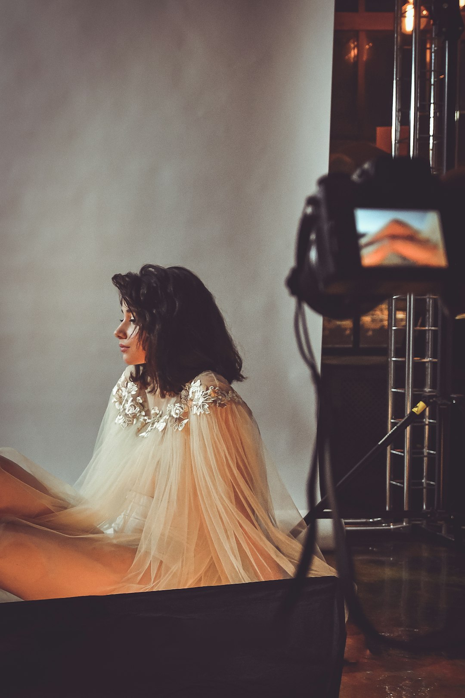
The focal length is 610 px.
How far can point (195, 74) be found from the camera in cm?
293

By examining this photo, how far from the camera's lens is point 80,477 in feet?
6.84

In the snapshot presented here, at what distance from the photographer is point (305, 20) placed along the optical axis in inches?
115

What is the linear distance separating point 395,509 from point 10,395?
91.1 inches

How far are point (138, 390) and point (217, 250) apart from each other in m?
1.18

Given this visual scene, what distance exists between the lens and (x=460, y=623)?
2090mm

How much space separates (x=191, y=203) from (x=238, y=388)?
36.3 inches

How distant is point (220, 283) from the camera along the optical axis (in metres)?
2.96

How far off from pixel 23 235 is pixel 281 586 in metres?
2.10

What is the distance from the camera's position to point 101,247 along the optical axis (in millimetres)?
2902

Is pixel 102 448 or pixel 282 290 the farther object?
pixel 282 290

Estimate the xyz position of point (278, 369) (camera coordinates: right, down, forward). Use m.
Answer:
(0.23, 0.10, 2.98)

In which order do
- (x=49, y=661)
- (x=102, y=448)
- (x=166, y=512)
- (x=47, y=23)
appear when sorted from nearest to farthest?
(x=49, y=661) < (x=166, y=512) < (x=102, y=448) < (x=47, y=23)

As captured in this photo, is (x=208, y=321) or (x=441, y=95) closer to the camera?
(x=208, y=321)

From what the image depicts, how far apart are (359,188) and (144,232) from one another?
94.2 inches

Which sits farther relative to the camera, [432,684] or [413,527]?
[413,527]

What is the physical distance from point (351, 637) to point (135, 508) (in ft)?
2.79

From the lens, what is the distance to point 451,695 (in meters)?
1.67

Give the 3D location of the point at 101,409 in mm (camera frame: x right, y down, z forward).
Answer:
(-624, 286, 2916)

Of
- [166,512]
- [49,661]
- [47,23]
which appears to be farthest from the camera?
[47,23]

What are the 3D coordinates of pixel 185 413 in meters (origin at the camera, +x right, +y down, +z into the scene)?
(-0.13, 0.18, 1.72)

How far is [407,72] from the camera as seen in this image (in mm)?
4949

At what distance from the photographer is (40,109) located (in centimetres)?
285
